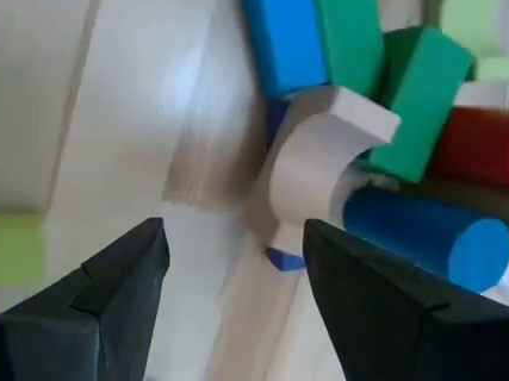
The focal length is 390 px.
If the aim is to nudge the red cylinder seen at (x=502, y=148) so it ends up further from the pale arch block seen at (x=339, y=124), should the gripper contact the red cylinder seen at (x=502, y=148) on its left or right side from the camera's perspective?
left
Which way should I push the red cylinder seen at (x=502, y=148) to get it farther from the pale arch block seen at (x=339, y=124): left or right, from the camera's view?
right
